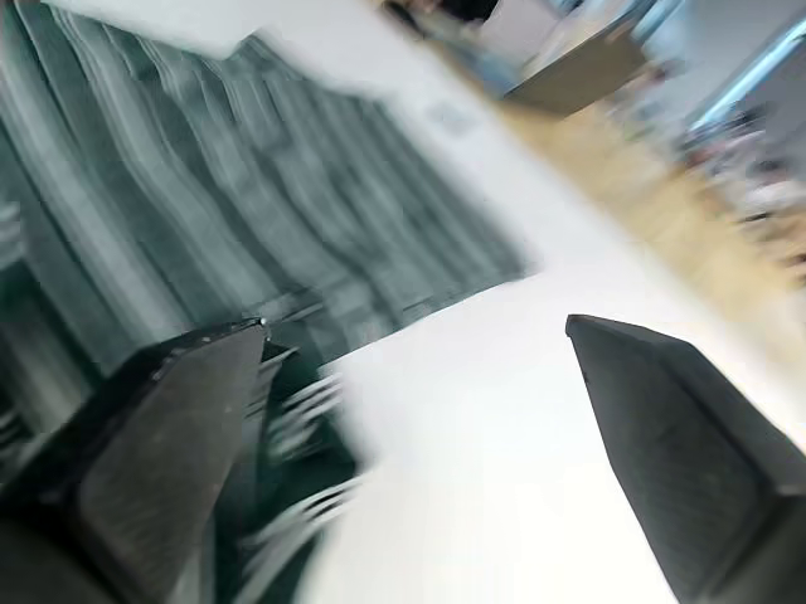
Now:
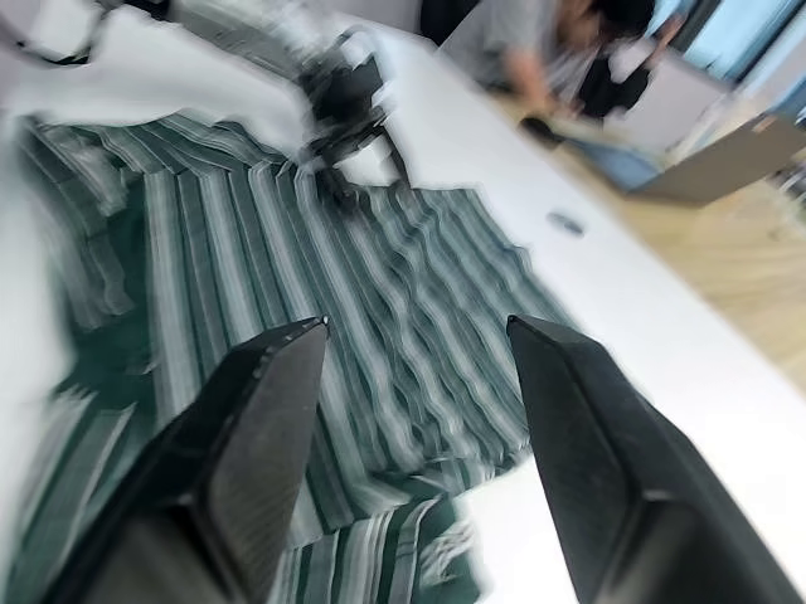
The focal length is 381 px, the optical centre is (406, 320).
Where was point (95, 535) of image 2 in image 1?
on the gripper
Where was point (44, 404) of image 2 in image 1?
out of view
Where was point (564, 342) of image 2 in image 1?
on the gripper
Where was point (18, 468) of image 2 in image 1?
out of view
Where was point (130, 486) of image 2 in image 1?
on the gripper
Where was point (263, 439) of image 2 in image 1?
on the gripper
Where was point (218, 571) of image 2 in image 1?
on the gripper
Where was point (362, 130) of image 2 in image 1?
out of view
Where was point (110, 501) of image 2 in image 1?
on the gripper
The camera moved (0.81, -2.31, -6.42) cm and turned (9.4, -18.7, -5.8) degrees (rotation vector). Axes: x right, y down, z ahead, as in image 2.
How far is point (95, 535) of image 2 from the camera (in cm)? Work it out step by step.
In image 1: it moves with the camera, so can't triangulate
Estimated depth: about 4.7 cm
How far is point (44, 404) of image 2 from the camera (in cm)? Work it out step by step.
In image 1: out of view, so can't triangulate
Estimated depth: about 18.3 cm
